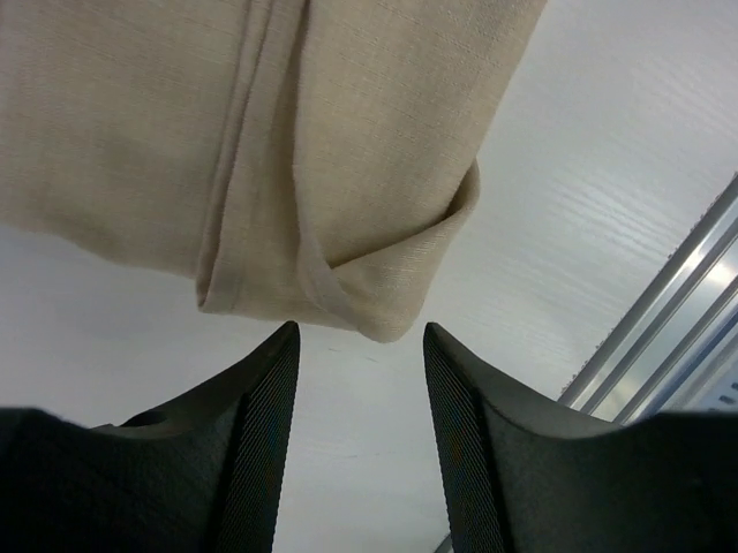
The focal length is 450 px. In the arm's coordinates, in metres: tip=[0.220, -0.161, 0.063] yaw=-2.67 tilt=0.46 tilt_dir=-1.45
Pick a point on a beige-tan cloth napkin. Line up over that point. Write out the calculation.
Beige-tan cloth napkin: pixel (272, 152)
Where the gripper would land: (352, 311)
Gap right in the image ≈ -0.024 m
Gap up in the image ≈ 0.052 m
Image right, in the arm's axes = (cos(yaw), sin(yaw)) = (cos(-2.67), sin(-2.67)) = (-0.891, -0.454)
Image up, in the arm's axes = (-sin(yaw), cos(yaw)) = (0.454, -0.891)
Move = gap right * image right + gap up * image up = -0.024 * (-0.891, -0.454) + 0.052 * (0.454, -0.891) = (0.045, -0.035) m
Goal = tip + move = (0.220, -0.161) + (0.045, -0.035) = (0.265, -0.196) m
Distance to move = sqrt(0.045^2 + (-0.035)^2) = 0.057 m
Lined up already (within 0.02 m)? 0.057 >= 0.02, so no
